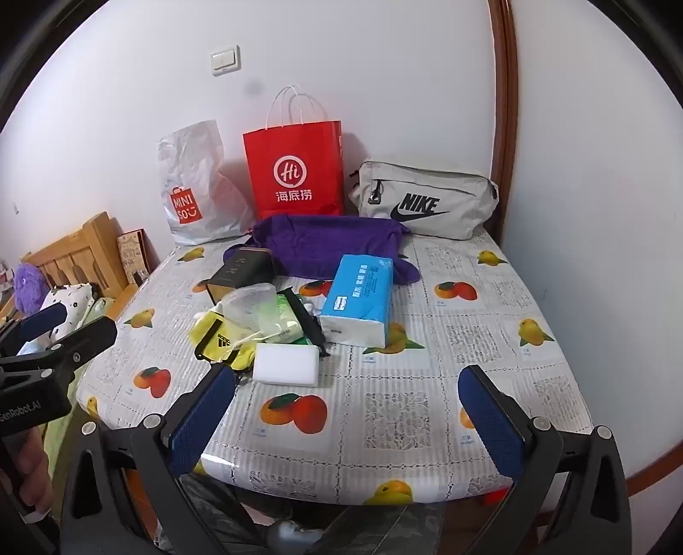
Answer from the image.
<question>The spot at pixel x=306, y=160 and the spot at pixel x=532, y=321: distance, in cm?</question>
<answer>about 59.4cm</answer>
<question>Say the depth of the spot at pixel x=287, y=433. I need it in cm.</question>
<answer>about 27.0cm</answer>
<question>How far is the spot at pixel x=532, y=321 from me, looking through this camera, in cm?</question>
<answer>about 38.2cm</answer>
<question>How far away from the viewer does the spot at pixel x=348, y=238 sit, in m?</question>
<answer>about 0.614m</answer>
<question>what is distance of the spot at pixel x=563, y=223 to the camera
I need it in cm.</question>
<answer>about 44.9cm</answer>
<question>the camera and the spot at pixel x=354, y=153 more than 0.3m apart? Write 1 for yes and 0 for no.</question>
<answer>1</answer>
